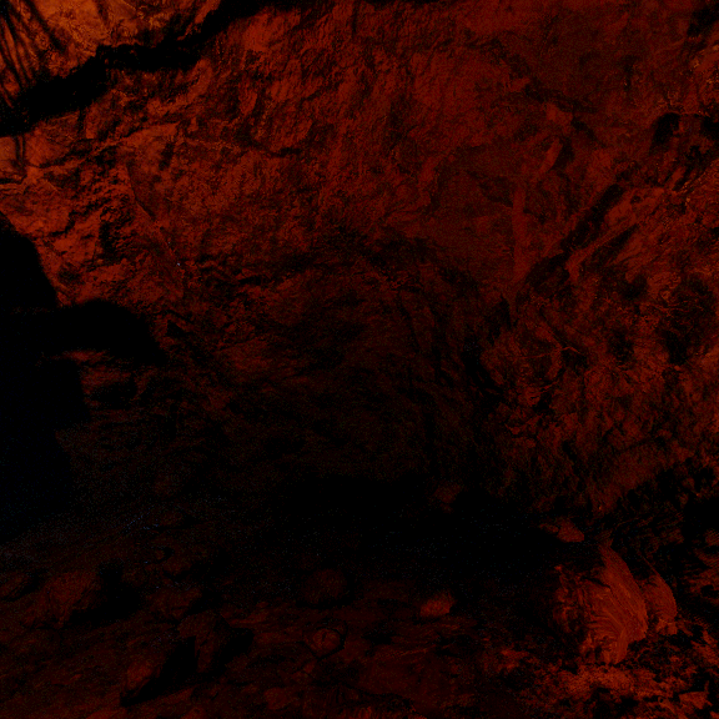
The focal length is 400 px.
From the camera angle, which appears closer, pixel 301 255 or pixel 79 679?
pixel 79 679

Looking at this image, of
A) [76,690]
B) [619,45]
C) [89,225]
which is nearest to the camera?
[76,690]

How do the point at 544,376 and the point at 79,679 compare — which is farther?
the point at 544,376

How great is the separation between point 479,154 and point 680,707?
211cm

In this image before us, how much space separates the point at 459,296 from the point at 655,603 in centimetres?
147

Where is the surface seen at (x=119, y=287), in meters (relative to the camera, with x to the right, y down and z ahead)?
(-1.38, -0.41, 2.34)

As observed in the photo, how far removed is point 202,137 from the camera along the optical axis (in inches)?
78.5

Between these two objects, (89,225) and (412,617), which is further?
(89,225)

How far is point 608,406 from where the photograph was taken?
1887 millimetres

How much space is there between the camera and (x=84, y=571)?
1.61m

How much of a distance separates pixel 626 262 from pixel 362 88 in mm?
1463

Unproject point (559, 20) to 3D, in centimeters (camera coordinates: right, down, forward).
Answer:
(84, -141, 170)

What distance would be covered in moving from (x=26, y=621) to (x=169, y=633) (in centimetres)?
69

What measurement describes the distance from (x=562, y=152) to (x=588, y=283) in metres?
0.61

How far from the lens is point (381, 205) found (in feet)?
6.82

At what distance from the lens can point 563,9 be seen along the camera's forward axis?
1686 mm

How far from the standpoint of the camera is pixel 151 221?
2.17m

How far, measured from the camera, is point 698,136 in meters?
1.69

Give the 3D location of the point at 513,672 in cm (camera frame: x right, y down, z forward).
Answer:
(42, 85, 105)

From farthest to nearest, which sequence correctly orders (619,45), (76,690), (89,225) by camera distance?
1. (89,225)
2. (619,45)
3. (76,690)

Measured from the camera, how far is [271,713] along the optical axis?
1020 mm

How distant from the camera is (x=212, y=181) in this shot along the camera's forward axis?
2.04 meters

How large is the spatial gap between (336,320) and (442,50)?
135cm
